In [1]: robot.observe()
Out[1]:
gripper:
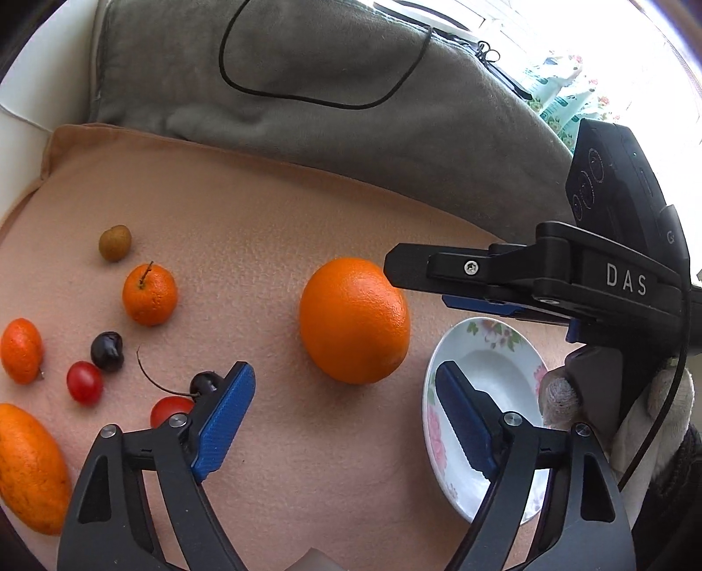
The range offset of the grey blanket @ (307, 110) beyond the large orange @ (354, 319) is seven centimetres.
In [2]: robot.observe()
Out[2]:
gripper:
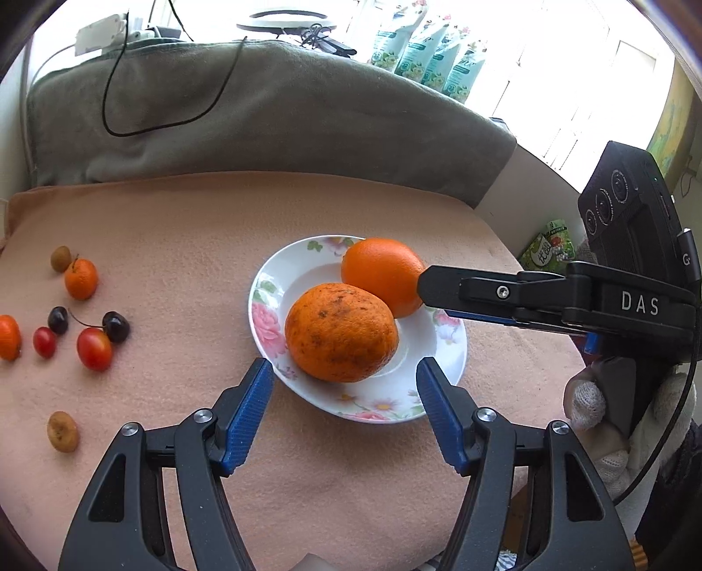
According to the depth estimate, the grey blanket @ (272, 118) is twenty-six centimetres from the camera.
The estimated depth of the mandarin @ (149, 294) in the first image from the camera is twelve centimetres.
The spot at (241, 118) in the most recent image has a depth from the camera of twenty-five centimetres.
